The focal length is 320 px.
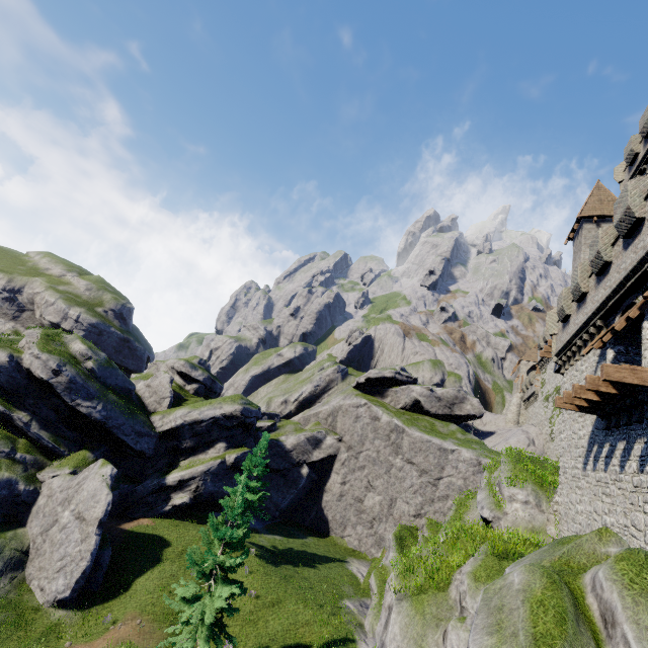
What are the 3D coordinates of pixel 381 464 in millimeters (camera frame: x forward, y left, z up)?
(40562, -7162, -17556)

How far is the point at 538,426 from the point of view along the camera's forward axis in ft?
143

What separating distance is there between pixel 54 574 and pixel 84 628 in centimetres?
441

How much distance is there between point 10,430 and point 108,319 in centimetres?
2968

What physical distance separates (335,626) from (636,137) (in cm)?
4329

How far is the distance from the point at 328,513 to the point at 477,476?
20162mm

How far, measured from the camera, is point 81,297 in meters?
56.0

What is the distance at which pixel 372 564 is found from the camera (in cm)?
3309

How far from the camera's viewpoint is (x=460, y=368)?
67625 millimetres

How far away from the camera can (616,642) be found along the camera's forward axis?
5.00 m

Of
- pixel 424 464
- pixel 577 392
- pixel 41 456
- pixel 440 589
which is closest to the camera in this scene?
pixel 577 392

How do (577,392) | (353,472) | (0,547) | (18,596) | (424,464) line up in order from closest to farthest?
(577,392) → (18,596) → (0,547) → (424,464) → (353,472)

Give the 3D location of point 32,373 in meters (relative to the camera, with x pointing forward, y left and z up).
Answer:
(29.77, 26.74, -4.51)

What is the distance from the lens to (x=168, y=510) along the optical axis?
32.8m

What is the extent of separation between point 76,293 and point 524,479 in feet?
222

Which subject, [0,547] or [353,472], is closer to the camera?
[0,547]

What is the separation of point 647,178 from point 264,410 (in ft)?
169

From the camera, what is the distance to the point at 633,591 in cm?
535

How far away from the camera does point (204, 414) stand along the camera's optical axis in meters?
36.3

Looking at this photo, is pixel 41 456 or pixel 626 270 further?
pixel 41 456

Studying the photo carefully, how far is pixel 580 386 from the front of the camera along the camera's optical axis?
12.9m

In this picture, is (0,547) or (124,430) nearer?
(0,547)

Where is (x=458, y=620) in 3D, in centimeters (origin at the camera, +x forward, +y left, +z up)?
(1337, -553, -1222)
